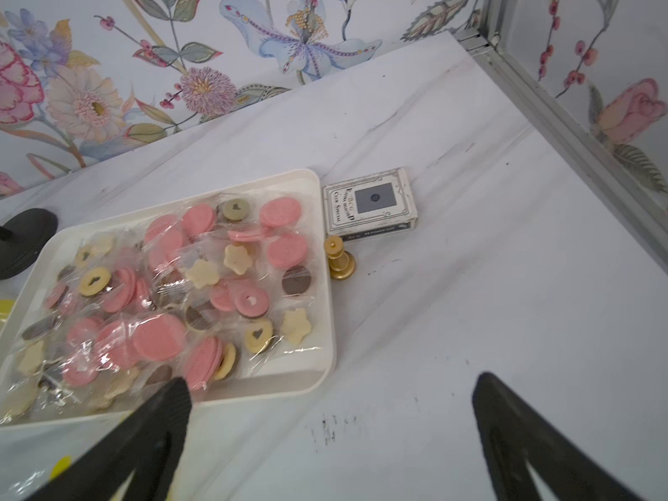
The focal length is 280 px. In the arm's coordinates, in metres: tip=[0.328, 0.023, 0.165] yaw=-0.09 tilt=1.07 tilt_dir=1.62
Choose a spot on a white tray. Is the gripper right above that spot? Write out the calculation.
White tray: at (290, 375)
Where the gripper would land: (376, 424)
Error right in the image ≈ -0.069 m
Error up in the image ≈ 0.033 m
Image right, in the arm's axes = (cos(yaw), sin(yaw)) = (cos(-0.09), sin(-0.09)) = (0.996, -0.090)
Image up, in the arm's axes = (-sin(yaw), cos(yaw)) = (0.090, 0.996)
Move = error right × image right + error up × image up = -0.069 × (0.996, -0.090) + 0.033 × (0.090, 0.996) = (-0.066, 0.039) m
Goal = tip + move = (0.328, 0.023) + (-0.066, 0.039) = (0.262, 0.062) m
Distance to move = √((-0.066)² + 0.039²) = 0.077 m
Lined up (within 0.02 m)? 0.077 ≥ 0.02, so no
